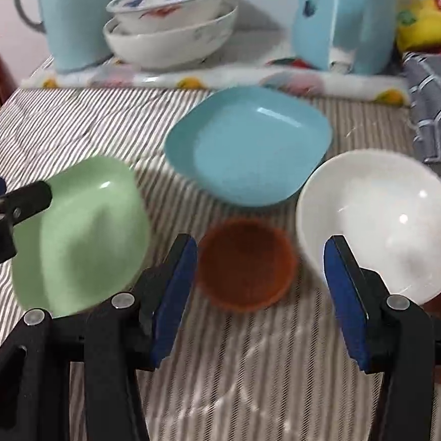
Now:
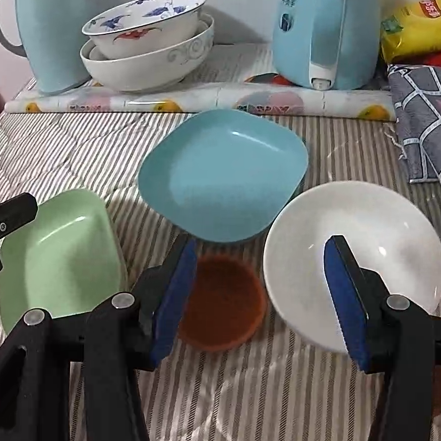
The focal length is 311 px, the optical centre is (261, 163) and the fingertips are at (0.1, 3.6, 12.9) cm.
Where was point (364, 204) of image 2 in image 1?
[386, 176]
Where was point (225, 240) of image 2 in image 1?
[252, 205]
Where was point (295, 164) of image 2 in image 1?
[317, 140]
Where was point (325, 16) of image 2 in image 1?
[347, 4]
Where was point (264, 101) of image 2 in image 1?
[286, 81]
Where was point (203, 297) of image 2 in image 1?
[231, 259]
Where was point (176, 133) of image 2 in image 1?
[199, 109]
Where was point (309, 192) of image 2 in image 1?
[335, 160]
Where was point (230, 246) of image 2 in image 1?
[257, 211]
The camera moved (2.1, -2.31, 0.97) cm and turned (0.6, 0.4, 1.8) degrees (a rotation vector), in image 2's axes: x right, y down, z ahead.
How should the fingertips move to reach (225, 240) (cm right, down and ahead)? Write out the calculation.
Same point in image 1: (252, 205)
Lens distortion: too large to triangulate
Depth by eye ~ 22.6 cm
Right of the camera ~ -2.7 cm
Down from the camera ~ 5.8 cm
Offset = (right, down, depth) - fingertips = (-2.7, 5.8, 22.6) - (0.1, 3.6, 12.9) = (-2.8, 2.2, 9.7) cm
Would the fingertips close on that exact spot? no
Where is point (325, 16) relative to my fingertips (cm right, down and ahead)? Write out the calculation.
Same point in image 1: (347, 4)
Lens distortion: too large to triangulate
Depth by eye ~ 26.1 cm
Right of the camera ~ 5.9 cm
Down from the camera ~ -13.5 cm
Offset = (right, down, depth) - fingertips = (5.9, -13.5, 26.1) - (0.1, 3.6, 12.9) = (5.8, -17.1, 13.2) cm
Would the fingertips close on that exact spot? no
